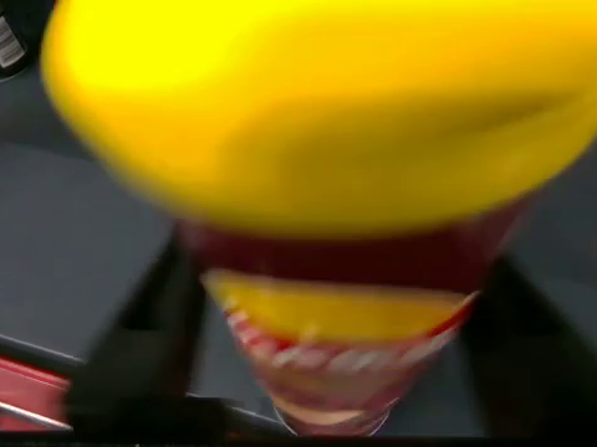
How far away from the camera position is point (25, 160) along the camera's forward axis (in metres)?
0.311

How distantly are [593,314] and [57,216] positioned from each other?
0.357 meters

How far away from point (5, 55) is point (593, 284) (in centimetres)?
48.6

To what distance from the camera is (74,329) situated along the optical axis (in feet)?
0.763

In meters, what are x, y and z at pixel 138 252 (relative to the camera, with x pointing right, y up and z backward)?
(-0.105, -0.020, -0.267)

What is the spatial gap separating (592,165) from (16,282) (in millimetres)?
434

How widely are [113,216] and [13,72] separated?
19.2 cm

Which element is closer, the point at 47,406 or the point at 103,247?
the point at 47,406

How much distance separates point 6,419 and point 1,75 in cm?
28.7

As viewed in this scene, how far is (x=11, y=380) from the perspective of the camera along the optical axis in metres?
0.221

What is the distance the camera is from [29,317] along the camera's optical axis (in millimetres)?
236

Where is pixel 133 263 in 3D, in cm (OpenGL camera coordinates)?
(-10.6, -2.6, -26.2)

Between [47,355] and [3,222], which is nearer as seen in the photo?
[47,355]

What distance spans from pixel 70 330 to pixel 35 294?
0.036 meters

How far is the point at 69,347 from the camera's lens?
8.91 inches

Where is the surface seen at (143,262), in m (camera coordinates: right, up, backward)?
(-0.100, -0.026, -0.263)

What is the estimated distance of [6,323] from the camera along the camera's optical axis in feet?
0.763

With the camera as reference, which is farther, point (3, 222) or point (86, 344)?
point (3, 222)

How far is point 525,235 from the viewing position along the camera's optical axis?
11.38 inches

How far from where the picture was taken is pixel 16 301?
0.791 ft

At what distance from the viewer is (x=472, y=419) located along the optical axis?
21.3 centimetres
